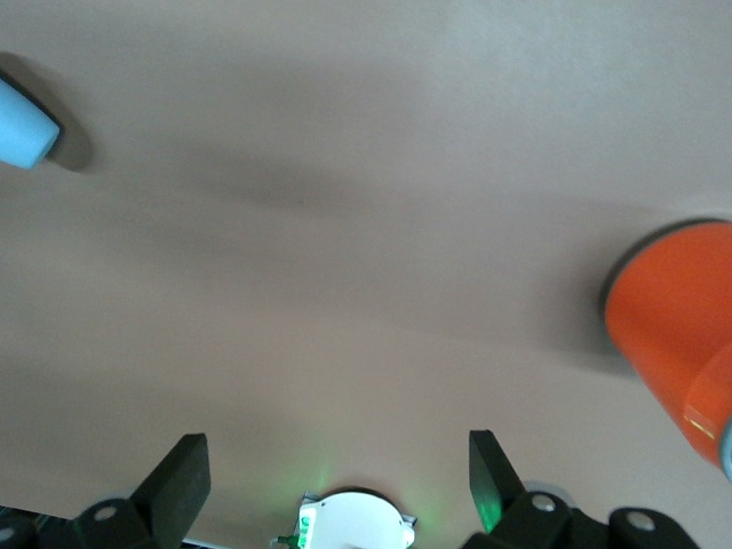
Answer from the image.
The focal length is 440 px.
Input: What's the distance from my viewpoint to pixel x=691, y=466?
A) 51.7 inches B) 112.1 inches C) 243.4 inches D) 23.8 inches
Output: D
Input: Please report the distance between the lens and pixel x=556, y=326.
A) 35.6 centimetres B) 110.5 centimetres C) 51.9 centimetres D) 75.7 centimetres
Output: C
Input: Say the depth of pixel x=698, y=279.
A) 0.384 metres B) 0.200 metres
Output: A
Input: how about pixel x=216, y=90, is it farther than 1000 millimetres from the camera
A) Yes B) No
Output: B
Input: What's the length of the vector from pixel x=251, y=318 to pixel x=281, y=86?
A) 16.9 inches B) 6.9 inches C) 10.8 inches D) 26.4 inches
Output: C
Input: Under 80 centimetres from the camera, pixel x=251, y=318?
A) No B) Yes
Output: B
